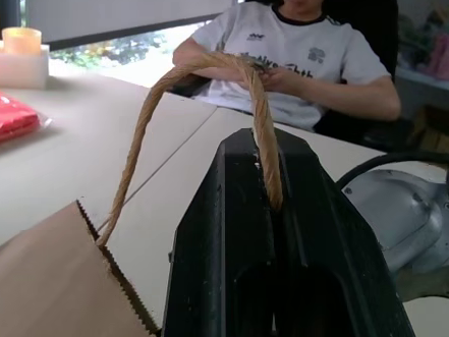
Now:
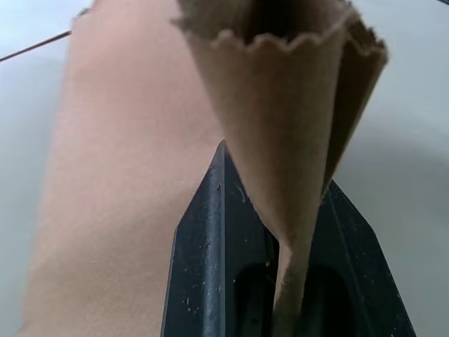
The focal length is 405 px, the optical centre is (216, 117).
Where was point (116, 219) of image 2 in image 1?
out of view
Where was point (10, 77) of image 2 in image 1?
out of view
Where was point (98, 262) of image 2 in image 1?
out of view
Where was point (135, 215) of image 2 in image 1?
out of view
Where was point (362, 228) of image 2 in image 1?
on the gripper
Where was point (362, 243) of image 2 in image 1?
on the gripper
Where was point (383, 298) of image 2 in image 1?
on the gripper
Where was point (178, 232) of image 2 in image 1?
on the gripper
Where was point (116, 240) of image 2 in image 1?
out of view
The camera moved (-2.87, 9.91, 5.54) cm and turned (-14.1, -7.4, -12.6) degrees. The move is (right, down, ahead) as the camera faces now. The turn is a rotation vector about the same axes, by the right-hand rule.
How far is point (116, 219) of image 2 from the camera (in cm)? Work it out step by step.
Same point in image 1: out of view, so can't triangulate
Depth ≈ 11.0 cm
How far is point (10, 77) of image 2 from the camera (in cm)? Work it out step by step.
Same point in image 1: out of view, so can't triangulate
Depth ≈ 21.5 cm
